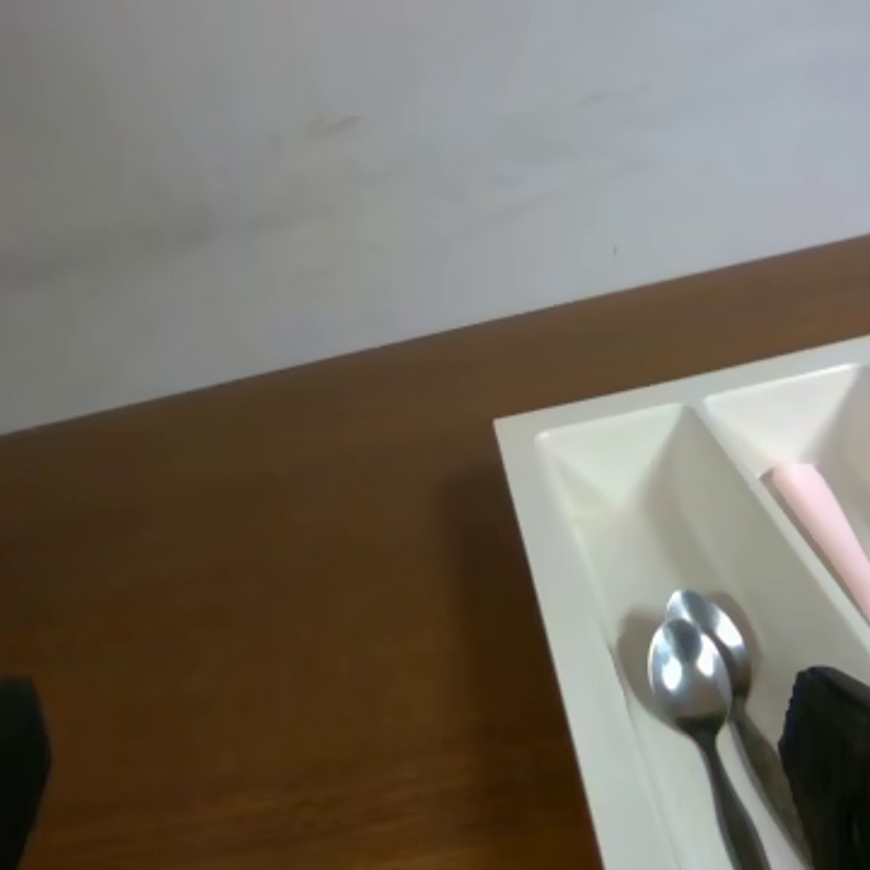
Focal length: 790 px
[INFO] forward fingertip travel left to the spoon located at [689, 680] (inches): 5.4
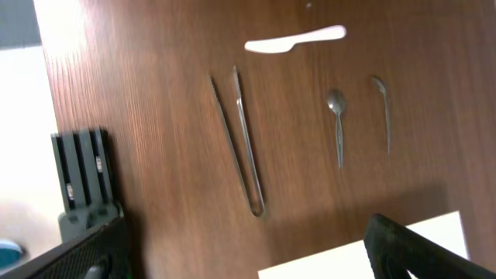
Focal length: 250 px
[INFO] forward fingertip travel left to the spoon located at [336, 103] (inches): 13.1
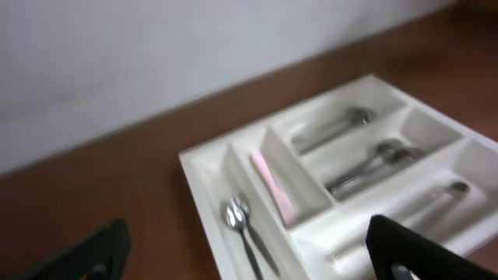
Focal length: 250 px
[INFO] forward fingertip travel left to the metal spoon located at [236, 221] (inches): 8.6
